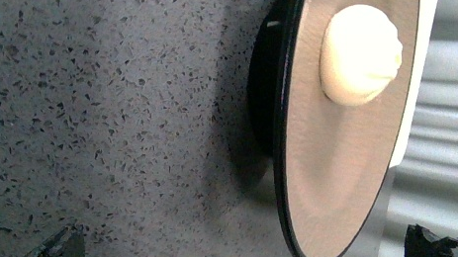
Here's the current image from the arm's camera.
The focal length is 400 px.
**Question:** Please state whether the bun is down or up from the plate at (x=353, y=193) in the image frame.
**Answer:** Up

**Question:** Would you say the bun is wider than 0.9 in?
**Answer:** Yes

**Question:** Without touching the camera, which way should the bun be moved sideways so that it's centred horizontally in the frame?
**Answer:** Left

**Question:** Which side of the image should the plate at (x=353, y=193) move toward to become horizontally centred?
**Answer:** Left

